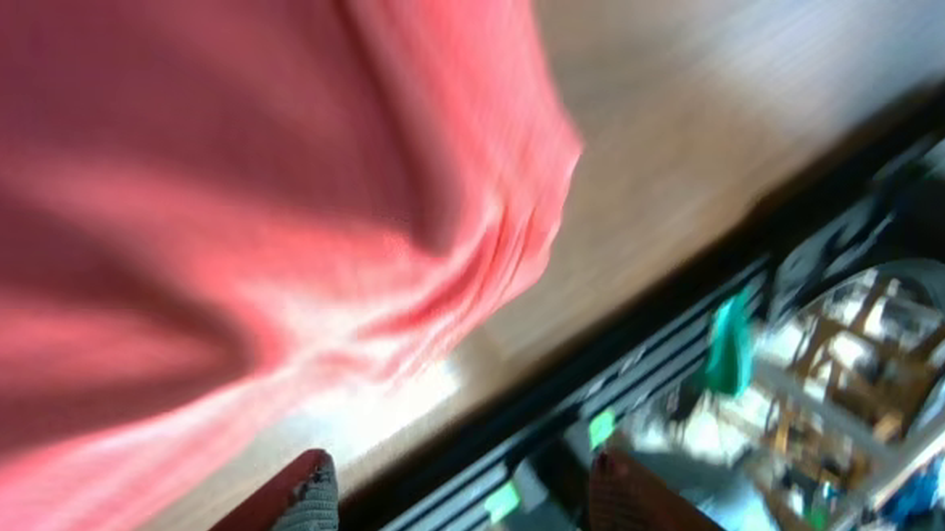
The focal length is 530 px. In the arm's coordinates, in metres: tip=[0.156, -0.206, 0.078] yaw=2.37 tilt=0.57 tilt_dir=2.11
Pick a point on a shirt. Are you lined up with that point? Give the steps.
Shirt: at (219, 209)
Spot straight below the gripper: (309, 264)
Error right in the picture: about -0.020 m
Error up in the picture: about 0.021 m
Picture right, in the arm's axes = (cos(yaw), sin(yaw)) = (cos(2.37), sin(2.37)) = (-0.717, 0.697)
Picture up, in the arm's axes = (-sin(yaw), cos(yaw)) = (-0.697, -0.717)
Move = error right * picture right + error up * picture up = -0.020 * (-0.717, 0.697) + 0.021 * (-0.697, -0.717) = (0.000, -0.029) m
Target = tip + move = (0.156, -0.206) + (0.000, -0.029) = (0.156, -0.235) m
Length of the move = sqrt(0.000^2 + (-0.029)^2) = 0.029 m
Lined up (within 0.02 m)? 0.029 >= 0.02, so no
